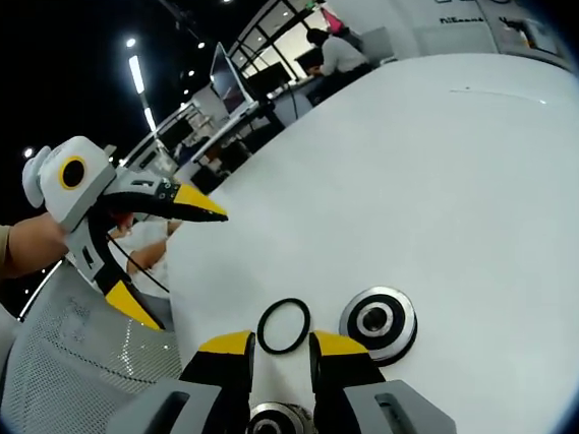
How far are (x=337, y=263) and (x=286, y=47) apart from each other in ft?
13.375

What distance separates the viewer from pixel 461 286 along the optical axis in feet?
0.304

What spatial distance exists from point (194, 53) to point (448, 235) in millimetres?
4368

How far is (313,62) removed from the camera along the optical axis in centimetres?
267.7

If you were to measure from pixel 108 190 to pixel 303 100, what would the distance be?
2105mm

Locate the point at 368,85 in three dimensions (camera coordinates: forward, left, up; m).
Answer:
(0.551, -0.250, 0.412)

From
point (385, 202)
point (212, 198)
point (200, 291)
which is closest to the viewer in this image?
point (385, 202)

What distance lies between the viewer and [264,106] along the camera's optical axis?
622mm

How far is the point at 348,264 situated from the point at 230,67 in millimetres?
642

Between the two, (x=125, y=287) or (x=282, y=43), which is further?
(x=282, y=43)

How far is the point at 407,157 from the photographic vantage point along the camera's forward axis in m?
0.207

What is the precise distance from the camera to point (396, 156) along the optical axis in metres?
0.220

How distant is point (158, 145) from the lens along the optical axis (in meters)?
3.954

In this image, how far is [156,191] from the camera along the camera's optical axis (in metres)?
0.161

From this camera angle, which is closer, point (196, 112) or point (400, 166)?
point (400, 166)

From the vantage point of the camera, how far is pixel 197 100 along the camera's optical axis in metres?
4.140

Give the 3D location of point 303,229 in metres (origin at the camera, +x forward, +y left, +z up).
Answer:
(0.216, -0.014, -0.012)

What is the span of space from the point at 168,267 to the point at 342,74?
2.090 metres

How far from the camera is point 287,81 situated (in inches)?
91.56

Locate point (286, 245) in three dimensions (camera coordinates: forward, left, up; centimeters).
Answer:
(21.3, 0.3, -2.8)

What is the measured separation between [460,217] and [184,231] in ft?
1.592

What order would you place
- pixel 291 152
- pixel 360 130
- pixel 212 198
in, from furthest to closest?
pixel 212 198, pixel 291 152, pixel 360 130

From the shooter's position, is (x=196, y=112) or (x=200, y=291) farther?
(x=196, y=112)
